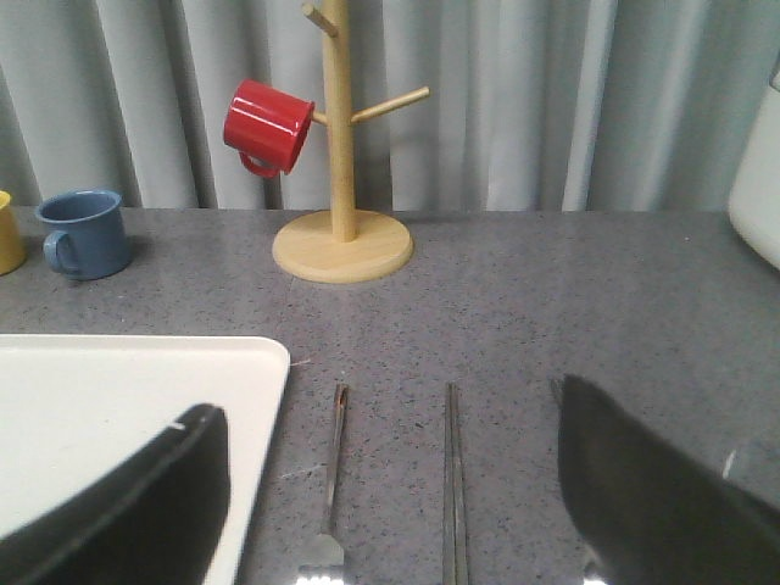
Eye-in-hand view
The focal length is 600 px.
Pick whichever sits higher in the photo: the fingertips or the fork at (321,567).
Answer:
the fingertips
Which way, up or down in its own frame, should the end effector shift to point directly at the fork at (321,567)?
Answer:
down
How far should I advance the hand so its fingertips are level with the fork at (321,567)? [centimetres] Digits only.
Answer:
15.7
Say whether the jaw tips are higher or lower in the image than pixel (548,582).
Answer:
higher
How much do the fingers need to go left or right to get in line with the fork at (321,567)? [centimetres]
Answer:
4.0 to the left
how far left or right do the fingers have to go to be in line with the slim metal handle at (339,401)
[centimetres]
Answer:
4.0 to the left
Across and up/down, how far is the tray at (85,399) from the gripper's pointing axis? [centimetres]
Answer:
22.6 to the left, 16.8 down
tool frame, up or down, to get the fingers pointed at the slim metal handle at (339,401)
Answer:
down
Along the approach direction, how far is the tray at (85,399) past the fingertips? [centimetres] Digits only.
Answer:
28.6
